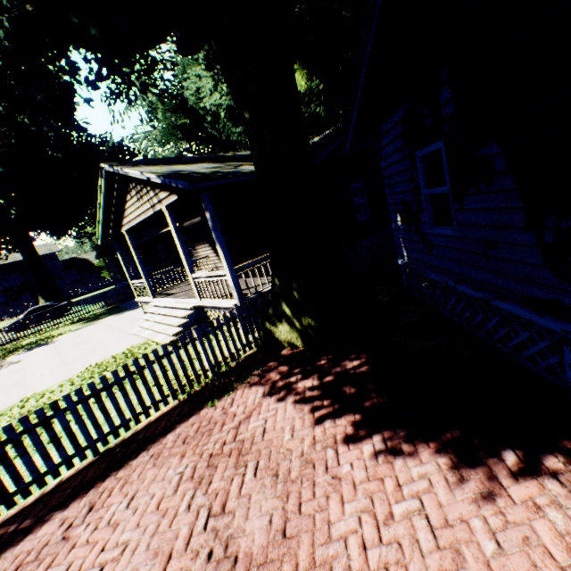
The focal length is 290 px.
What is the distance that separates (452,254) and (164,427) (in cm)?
627

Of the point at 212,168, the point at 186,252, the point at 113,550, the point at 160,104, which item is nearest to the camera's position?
the point at 113,550

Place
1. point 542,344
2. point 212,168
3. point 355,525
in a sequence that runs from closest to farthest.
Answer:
point 355,525, point 542,344, point 212,168

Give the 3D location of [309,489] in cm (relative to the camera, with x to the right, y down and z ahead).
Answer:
(28, 241, 337)

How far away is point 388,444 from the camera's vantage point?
3650 millimetres

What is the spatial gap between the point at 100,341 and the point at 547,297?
51.1 ft

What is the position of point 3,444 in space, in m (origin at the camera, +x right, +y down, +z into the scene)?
(-4.26, 2.40, 4.30)

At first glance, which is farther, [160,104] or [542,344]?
[160,104]

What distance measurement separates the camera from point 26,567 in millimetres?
3432

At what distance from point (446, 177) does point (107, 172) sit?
37.4ft

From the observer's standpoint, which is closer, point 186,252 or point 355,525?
point 355,525

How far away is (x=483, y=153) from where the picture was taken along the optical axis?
12.6ft

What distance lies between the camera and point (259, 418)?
15.9ft

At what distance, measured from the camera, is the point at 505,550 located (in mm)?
2373

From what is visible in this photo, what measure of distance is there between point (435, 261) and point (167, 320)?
30.6 ft

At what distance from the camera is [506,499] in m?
2.72

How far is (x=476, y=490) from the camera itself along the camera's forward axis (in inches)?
113

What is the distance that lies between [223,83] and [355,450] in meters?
18.6

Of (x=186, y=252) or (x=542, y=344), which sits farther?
(x=186, y=252)

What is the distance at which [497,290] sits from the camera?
432cm

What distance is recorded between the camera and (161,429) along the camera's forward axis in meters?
5.34

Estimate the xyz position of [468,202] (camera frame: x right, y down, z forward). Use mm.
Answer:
(2840, -1278, 4422)

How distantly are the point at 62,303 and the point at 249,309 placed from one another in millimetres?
27212
